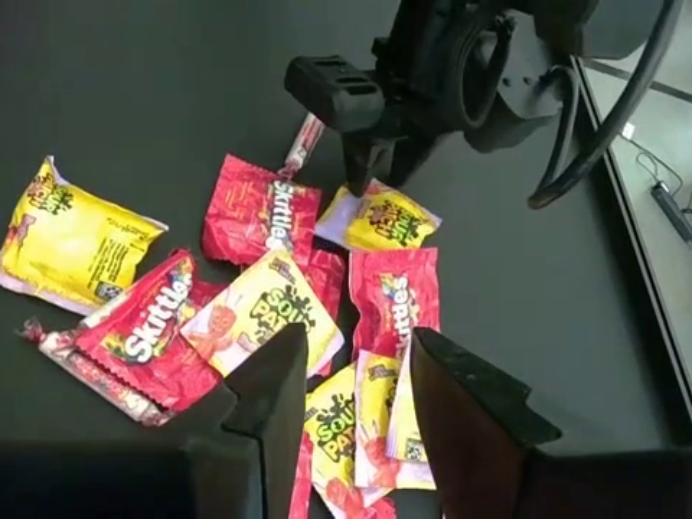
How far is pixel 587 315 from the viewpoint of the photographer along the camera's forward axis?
428mm

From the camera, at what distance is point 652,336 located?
444 millimetres

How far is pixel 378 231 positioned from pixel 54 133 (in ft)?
0.715

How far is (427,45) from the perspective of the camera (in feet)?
0.882

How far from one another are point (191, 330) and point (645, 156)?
2.583m

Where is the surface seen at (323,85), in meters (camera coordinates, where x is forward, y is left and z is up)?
(0.255, 0.013, 0.095)

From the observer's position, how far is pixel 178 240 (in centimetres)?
28.5

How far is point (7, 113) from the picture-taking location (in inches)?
10.42

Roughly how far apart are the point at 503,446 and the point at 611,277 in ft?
1.517

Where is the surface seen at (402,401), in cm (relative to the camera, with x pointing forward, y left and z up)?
(29.0, -3.5, -8.8)

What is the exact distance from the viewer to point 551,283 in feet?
1.385

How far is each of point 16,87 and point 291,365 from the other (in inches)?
11.73

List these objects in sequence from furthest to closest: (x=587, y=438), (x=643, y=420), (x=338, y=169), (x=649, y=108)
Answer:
(x=649, y=108) → (x=643, y=420) → (x=338, y=169) → (x=587, y=438)

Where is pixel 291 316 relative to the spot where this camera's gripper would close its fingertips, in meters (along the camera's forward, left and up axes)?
(0.167, 0.037, -0.015)

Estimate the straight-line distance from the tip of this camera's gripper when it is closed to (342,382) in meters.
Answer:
0.192

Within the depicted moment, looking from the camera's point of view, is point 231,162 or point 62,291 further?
point 231,162

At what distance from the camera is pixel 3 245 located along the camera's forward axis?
0.769 feet

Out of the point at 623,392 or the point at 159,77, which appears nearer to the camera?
the point at 159,77

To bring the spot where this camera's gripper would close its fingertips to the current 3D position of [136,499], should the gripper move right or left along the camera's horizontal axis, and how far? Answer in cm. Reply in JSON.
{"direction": "left", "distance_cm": 2.0}

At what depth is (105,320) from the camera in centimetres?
23.5

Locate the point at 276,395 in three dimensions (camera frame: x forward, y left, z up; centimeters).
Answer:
(7.0, 1.1, -2.1)

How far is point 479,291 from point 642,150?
236.7 cm

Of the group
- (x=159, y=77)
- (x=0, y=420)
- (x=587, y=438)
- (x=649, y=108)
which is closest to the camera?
(x=587, y=438)

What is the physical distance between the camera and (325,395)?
0.931 feet

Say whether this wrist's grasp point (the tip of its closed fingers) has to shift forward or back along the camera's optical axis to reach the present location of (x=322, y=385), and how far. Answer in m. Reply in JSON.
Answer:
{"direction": "forward", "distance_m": 0.177}

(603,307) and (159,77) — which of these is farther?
(603,307)

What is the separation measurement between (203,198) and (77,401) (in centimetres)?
14.1
